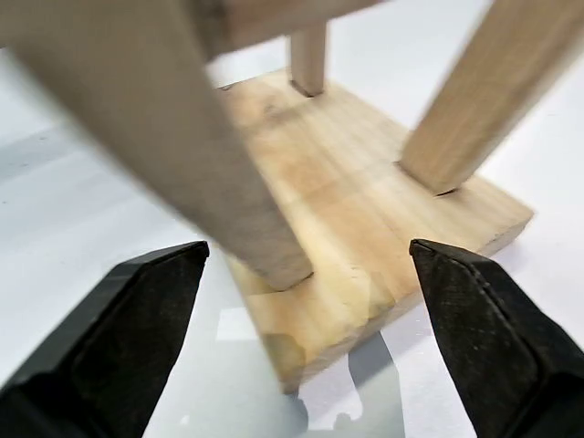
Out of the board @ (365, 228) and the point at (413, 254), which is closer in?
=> point at (413, 254)
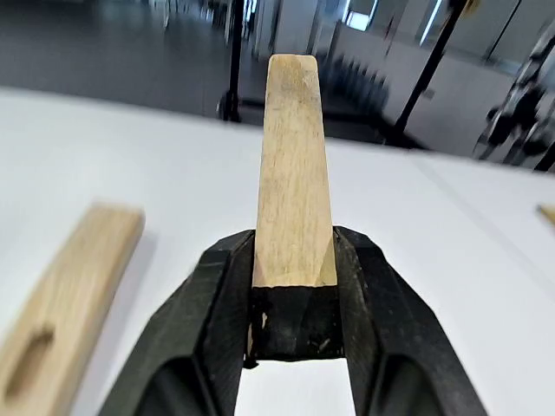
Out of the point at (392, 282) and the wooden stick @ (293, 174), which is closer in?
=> point at (392, 282)
